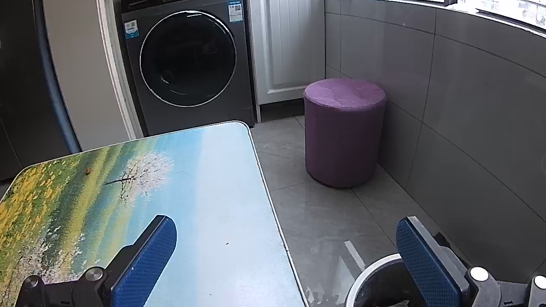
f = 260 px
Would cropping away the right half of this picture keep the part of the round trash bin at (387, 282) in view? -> No.
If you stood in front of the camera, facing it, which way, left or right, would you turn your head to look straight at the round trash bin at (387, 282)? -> Left.
